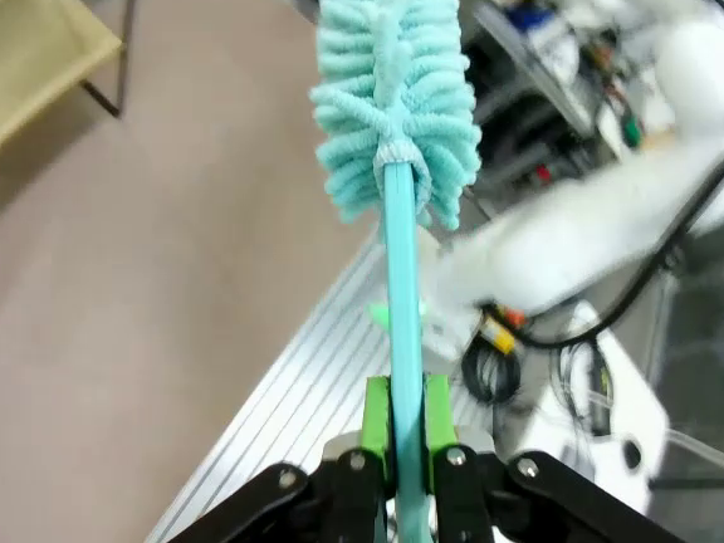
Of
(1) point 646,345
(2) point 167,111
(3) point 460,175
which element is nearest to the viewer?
(3) point 460,175

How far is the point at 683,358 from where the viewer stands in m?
1.885

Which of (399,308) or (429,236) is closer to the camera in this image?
(399,308)

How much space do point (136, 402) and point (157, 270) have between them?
169mm

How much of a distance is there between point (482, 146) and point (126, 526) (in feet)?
6.497

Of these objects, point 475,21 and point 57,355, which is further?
point 475,21

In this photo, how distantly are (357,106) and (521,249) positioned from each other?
1.696 feet

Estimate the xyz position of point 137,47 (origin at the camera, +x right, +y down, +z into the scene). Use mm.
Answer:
(-353, -348, 594)

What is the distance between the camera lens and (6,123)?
0.342 meters

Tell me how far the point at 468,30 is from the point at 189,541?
193.7 cm

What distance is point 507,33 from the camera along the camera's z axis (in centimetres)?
150.4

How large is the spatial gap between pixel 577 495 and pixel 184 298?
0.550m

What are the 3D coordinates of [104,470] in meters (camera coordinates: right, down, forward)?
(-0.313, 0.240, 0.456)

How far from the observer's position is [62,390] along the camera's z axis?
0.455 m

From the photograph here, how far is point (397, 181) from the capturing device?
0.139 m

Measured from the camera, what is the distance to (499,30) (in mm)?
1508

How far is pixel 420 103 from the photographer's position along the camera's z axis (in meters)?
0.141

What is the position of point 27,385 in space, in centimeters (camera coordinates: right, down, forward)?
(-40.4, 13.5, 43.2)

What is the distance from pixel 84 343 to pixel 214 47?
49.6 cm

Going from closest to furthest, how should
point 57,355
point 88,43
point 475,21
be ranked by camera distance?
point 88,43 < point 57,355 < point 475,21

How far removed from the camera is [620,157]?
1589 mm

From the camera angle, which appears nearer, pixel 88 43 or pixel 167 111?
pixel 88 43

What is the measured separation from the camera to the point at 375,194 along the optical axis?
0.526 feet
